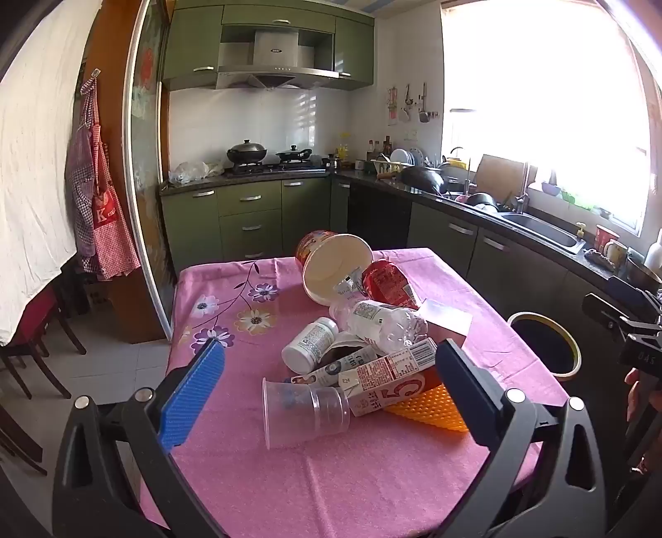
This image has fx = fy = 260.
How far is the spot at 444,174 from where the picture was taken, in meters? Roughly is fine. I'd estimate 1.50 m.
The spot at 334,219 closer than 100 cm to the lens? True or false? False
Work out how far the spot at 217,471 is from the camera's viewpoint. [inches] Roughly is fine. The depth is 7 in.
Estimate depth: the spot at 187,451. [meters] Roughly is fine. It's about 0.20 m away.
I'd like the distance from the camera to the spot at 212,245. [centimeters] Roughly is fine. About 169 cm.
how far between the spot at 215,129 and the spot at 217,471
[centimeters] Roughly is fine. Roughly 225 cm in a straight line.
